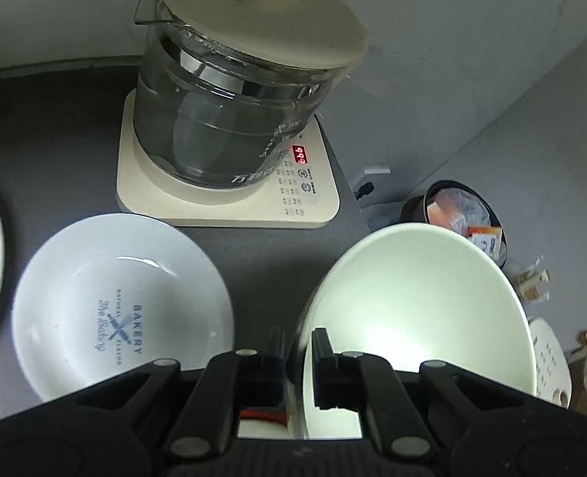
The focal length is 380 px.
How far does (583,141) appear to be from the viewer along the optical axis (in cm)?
59.4

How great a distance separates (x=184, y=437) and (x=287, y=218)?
0.983 ft

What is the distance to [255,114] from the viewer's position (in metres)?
0.23

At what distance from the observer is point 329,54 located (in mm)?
209

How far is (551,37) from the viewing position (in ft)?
1.66

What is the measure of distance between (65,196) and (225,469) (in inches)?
12.58

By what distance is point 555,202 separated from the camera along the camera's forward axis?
2.210ft

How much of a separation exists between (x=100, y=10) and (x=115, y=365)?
0.31m

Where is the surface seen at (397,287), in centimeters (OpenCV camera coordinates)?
(5.7, 2.7, 19.9)

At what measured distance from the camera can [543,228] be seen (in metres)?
0.71

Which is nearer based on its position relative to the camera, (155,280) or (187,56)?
(187,56)

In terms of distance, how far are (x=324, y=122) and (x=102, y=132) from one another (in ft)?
1.18

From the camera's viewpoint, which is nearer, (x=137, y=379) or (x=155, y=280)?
(x=137, y=379)

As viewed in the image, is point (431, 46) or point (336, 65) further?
point (431, 46)

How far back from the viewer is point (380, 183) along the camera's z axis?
2.881 feet

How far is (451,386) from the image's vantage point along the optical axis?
0.08 meters

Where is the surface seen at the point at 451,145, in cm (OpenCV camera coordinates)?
(38.0, -22.7, 83.7)

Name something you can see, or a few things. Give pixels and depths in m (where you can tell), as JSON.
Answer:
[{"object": "bakery plate", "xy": [117, 303], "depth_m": 0.273}, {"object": "dark grey table", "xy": [67, 111], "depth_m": 0.327}, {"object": "glass kettle", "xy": [243, 107]}]
